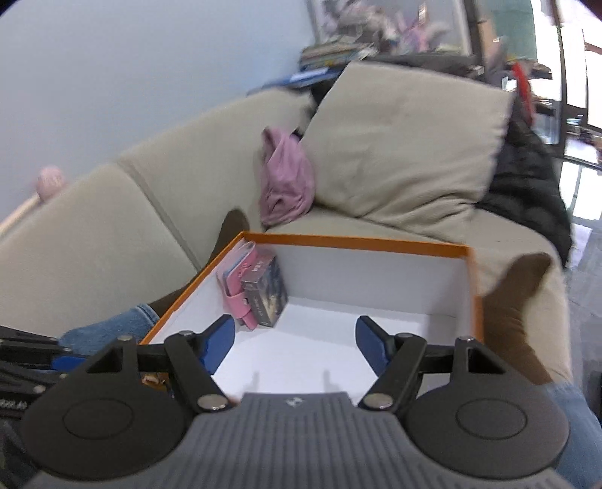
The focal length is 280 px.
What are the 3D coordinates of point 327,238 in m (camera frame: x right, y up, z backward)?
(0.037, 0.021, -0.328)

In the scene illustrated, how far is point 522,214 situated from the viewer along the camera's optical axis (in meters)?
0.416

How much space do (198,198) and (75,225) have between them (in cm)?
25.3

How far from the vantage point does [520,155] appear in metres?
0.434

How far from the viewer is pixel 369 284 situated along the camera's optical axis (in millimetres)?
340

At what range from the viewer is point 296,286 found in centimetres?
39.0

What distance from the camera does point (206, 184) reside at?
0.551 m

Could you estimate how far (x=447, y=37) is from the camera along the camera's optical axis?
136.4 cm

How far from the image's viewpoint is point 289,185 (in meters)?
0.556

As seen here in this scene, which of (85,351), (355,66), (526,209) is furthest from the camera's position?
(355,66)

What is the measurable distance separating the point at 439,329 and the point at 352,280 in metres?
0.125

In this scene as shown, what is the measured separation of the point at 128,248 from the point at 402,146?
539 millimetres

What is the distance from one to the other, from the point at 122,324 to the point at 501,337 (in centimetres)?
48.2

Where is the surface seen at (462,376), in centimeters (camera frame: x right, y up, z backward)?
(4.4, -3.2, -6.2)

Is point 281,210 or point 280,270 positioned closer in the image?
point 280,270

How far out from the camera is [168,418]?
50 millimetres

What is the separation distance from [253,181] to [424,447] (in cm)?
61.3

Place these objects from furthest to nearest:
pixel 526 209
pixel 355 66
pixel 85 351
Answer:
pixel 355 66
pixel 526 209
pixel 85 351

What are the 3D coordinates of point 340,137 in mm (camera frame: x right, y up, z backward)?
(89, 237, -525)

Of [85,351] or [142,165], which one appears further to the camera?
[142,165]

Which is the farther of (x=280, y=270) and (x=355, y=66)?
(x=355, y=66)

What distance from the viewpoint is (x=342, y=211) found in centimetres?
52.6

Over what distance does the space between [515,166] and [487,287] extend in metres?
0.310
